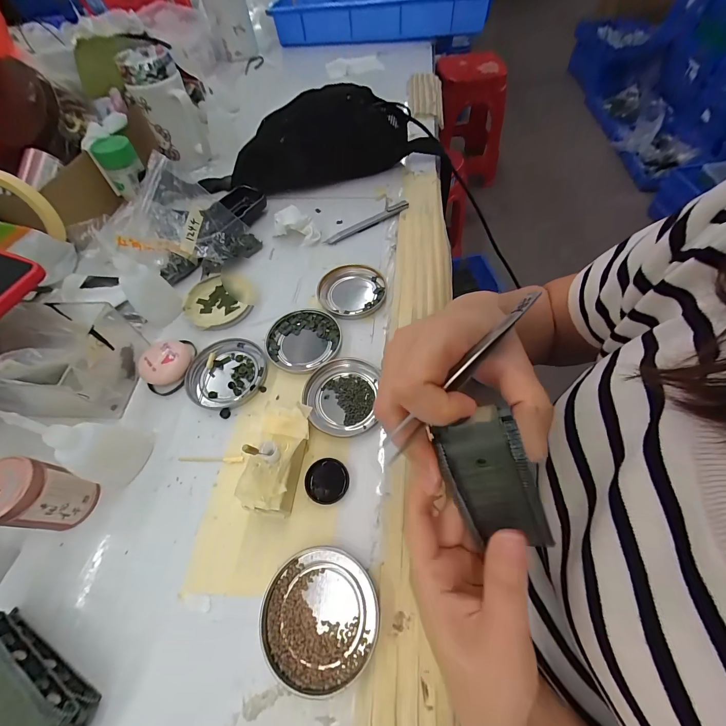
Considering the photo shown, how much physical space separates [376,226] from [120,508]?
0.415 m

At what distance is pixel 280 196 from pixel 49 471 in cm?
43.6

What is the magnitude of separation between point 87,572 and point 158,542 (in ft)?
0.175

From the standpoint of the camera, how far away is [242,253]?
16.00 inches

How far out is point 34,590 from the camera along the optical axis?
24.3 centimetres

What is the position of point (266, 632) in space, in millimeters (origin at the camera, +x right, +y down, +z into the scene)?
(-66, 184, 219)

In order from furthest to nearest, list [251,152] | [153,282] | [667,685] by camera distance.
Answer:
[251,152], [153,282], [667,685]

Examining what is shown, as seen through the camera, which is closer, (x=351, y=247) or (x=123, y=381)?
(x=123, y=381)

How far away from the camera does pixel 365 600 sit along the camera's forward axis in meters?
0.229

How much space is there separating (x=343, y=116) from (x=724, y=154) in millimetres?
2118

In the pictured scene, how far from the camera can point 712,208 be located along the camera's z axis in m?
0.195

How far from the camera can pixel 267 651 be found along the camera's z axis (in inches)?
8.38

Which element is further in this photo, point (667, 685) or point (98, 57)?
point (98, 57)

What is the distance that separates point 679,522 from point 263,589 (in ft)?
0.847

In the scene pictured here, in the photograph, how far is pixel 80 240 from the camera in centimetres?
43.9

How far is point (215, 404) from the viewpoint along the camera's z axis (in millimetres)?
312

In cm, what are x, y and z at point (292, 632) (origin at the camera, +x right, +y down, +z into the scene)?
(-4.8, 18.4, 21.9)

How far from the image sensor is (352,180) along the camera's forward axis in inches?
19.79

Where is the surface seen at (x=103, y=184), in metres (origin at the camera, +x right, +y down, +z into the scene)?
(-0.381, -0.262, 0.471)

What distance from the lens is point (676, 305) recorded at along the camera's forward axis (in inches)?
7.98

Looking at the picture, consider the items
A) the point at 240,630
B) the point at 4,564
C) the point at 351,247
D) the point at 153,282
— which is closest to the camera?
the point at 240,630

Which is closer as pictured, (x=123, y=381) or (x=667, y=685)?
(x=667, y=685)

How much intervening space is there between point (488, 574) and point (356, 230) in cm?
40.0
